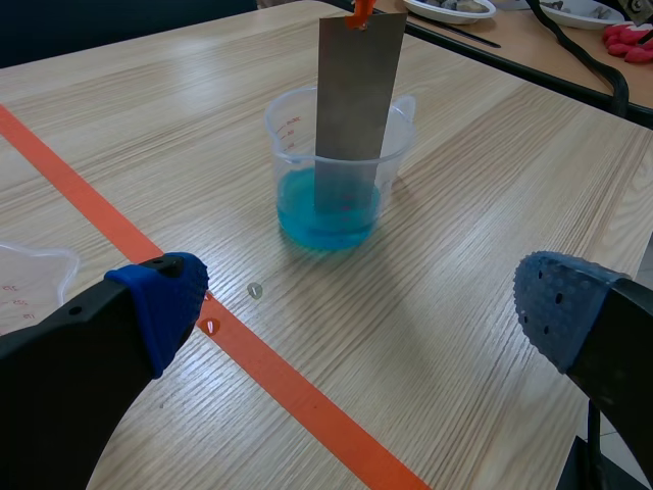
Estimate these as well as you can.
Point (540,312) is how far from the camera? ~10.0 cm.
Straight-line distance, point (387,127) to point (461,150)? ~16.0 cm.
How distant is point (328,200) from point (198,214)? ~11.2 cm.
